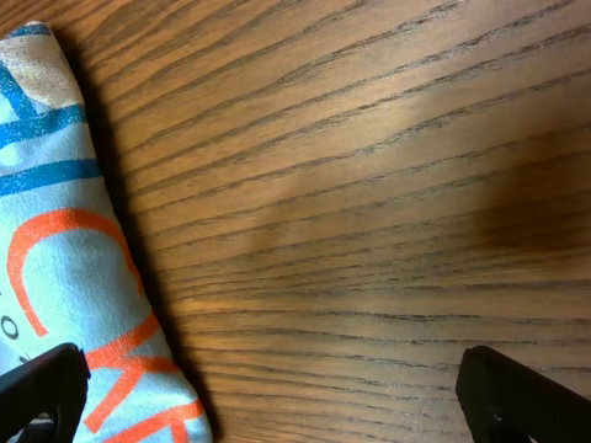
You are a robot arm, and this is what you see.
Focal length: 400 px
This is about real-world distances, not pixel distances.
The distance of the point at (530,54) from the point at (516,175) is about 32 mm.
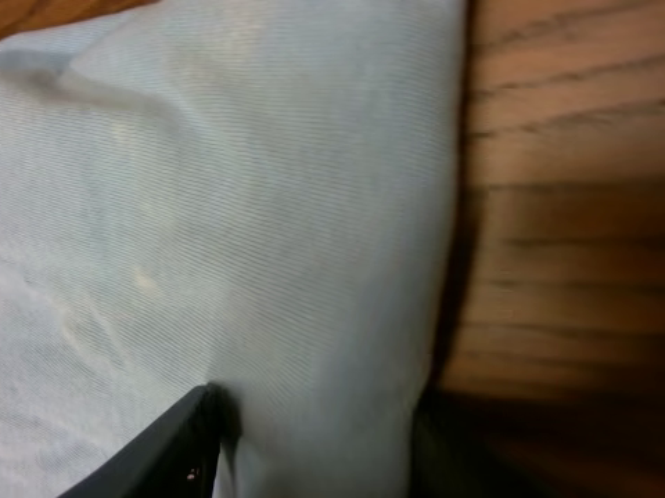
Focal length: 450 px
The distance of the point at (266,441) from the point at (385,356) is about 32 mm.
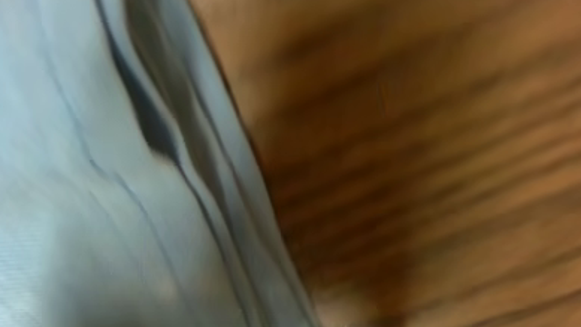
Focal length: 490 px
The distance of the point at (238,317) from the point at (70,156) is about 46 mm.
